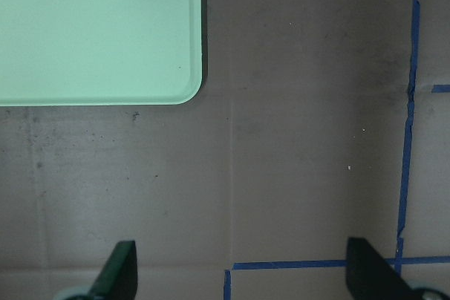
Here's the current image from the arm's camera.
What's the horizontal offset of the rectangular mint-green tray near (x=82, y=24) from the tool tip in this view? I need it in millimetres.
Answer: 171 mm to the left.
In the hand cam, gripper up or down to aim squarely at the rectangular mint-green tray?
Answer: Up.
Tell me how much farther the gripper must advance to line up with the rectangular mint-green tray. I need it in millimetres.
Answer: 273 mm.
